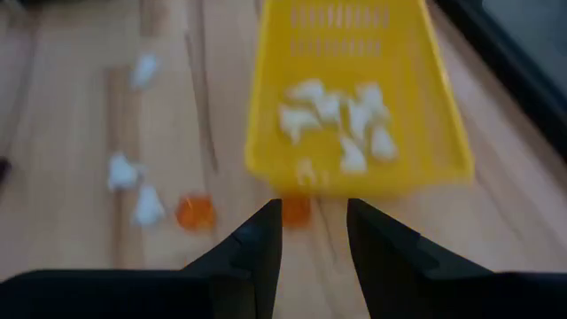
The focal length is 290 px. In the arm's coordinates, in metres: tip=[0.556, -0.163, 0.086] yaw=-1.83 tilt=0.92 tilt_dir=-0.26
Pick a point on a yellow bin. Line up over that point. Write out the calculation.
Yellow bin: at (347, 42)
Spot straight below the gripper: (303, 258)
Offset right in the picture ≈ 0.039 m
Offset up in the picture ≈ 0.165 m
Picture right, in the arm's axes = (cos(yaw), sin(yaw)) = (cos(-1.83), sin(-1.83)) = (-0.256, -0.967)
Picture up, in the arm's axes = (-sin(yaw), cos(yaw)) = (0.967, -0.256)
Move = offset right × picture right + offset up × picture up = 0.039 × (-0.256, -0.967) + 0.165 × (0.967, -0.256) = (0.150, -0.080) m
Target = tip + move = (0.556, -0.163) + (0.150, -0.080) = (0.706, -0.243) m
Distance to move = √(0.150² + (-0.080)²) = 0.170 m
Already lined up (within 0.02 m)? 0.170 ≥ 0.02, so no
